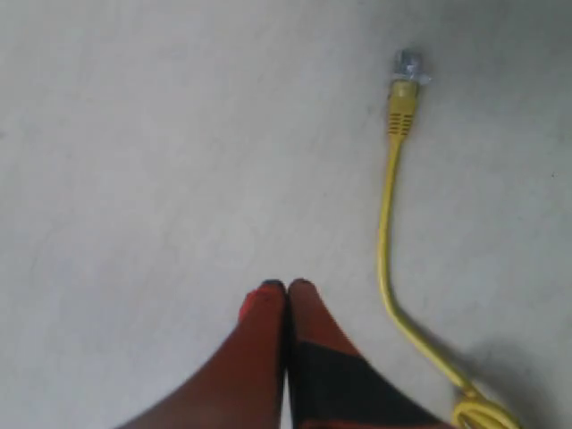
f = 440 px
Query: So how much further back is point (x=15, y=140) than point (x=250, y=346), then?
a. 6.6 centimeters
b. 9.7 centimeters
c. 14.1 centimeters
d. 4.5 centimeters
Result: c. 14.1 centimeters
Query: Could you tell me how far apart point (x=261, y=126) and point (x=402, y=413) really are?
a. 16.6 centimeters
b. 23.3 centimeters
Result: a. 16.6 centimeters
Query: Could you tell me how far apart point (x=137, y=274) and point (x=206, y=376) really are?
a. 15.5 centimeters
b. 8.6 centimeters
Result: a. 15.5 centimeters
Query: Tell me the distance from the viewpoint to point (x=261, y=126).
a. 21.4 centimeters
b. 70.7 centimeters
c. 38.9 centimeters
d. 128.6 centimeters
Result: a. 21.4 centimeters
